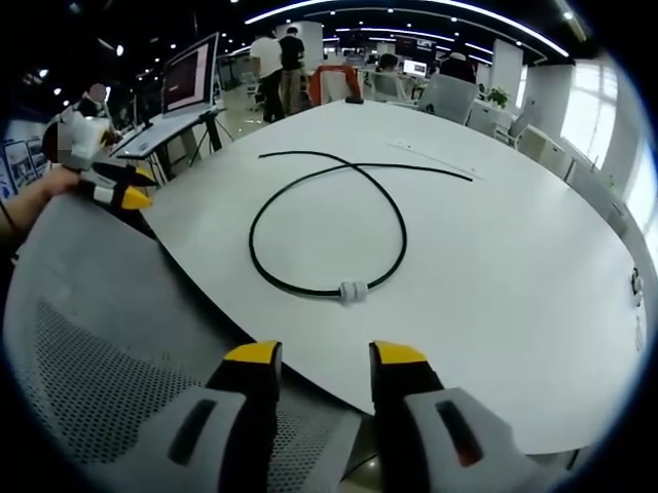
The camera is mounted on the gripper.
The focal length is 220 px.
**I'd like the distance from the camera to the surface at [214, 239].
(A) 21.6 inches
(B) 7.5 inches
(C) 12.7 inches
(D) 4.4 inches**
(C) 12.7 inches

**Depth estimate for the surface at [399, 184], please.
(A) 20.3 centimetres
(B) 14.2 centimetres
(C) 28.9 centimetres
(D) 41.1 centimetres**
(D) 41.1 centimetres

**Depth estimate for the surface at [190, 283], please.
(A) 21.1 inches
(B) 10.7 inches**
(B) 10.7 inches

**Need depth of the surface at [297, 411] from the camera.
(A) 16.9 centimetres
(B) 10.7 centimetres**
(A) 16.9 centimetres

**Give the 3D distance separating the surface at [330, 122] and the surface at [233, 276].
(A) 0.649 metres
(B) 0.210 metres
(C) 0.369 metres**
(A) 0.649 metres

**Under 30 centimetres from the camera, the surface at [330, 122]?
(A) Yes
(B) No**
(B) No

